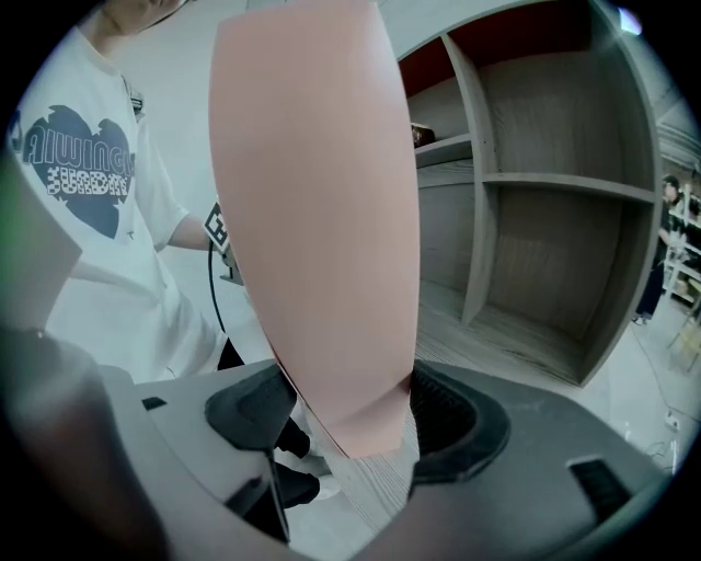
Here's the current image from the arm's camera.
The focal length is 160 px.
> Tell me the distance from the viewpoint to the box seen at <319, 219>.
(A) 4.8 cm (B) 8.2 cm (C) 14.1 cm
(A) 4.8 cm
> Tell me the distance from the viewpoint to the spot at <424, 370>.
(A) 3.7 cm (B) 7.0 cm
(B) 7.0 cm
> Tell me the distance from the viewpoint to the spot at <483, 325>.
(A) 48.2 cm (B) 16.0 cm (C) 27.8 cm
(C) 27.8 cm
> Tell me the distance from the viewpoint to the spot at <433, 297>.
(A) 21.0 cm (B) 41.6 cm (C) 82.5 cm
(B) 41.6 cm
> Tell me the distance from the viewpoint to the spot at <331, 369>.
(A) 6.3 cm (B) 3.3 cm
(A) 6.3 cm
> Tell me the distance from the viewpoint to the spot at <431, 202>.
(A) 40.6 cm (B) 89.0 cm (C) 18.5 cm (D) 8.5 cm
(A) 40.6 cm
